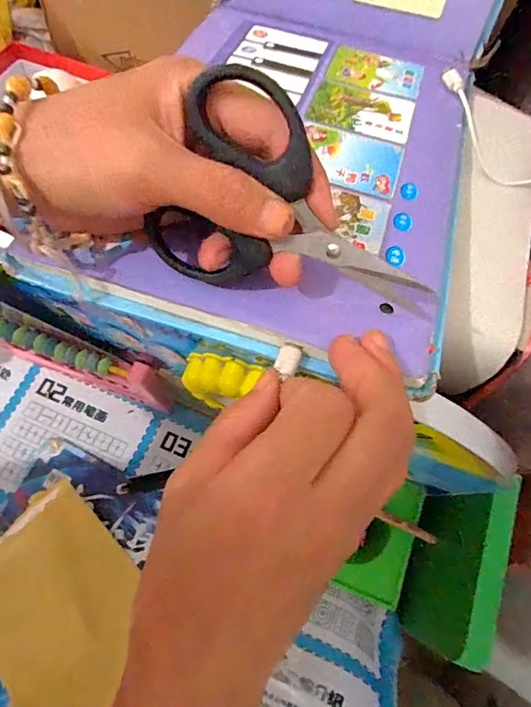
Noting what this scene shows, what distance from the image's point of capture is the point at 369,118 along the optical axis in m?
0.274

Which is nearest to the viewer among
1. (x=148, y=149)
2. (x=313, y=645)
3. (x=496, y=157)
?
(x=148, y=149)

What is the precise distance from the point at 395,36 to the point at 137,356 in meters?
0.314

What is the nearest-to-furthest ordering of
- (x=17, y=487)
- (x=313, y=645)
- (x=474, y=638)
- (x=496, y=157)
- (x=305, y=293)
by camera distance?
(x=305, y=293)
(x=474, y=638)
(x=496, y=157)
(x=313, y=645)
(x=17, y=487)

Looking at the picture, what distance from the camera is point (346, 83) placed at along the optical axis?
295 mm

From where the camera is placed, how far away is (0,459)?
40.6 centimetres

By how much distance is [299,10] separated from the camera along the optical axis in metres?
0.331

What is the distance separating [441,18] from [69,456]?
479 mm

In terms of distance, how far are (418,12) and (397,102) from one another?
0.089 meters

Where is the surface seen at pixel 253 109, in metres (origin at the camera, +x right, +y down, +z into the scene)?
(-0.005, -0.093, 0.161)

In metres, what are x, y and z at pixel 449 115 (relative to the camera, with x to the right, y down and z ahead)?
(0.125, -0.162, 0.289)

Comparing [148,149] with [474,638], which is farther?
[474,638]

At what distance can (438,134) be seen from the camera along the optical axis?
276 millimetres

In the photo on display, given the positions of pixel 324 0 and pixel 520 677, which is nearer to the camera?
pixel 324 0

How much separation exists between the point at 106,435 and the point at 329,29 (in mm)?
403

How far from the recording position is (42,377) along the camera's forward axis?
437mm

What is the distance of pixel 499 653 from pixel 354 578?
0.820 feet

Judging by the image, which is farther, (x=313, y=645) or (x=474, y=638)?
(x=313, y=645)

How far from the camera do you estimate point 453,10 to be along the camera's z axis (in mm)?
309

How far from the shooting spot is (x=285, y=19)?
13.23 inches

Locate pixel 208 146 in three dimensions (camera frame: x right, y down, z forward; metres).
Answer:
(-0.022, -0.079, 0.162)

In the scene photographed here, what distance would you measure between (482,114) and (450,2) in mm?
81

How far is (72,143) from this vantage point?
0.498ft
